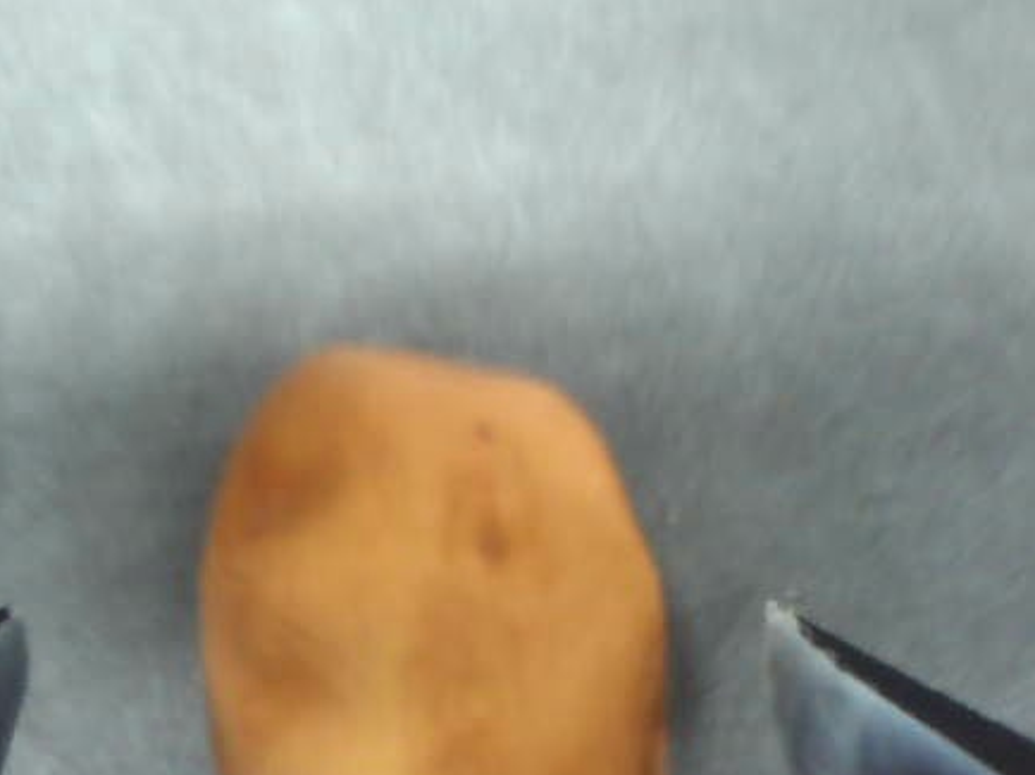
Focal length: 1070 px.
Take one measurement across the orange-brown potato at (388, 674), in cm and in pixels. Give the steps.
True size ≈ 5.8 cm
Edges: (203, 674), (668, 674)
Size in the image = 668 − 203 = 465 px
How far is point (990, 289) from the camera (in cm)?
19.8
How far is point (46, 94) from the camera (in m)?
0.231
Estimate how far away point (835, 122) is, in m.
0.215
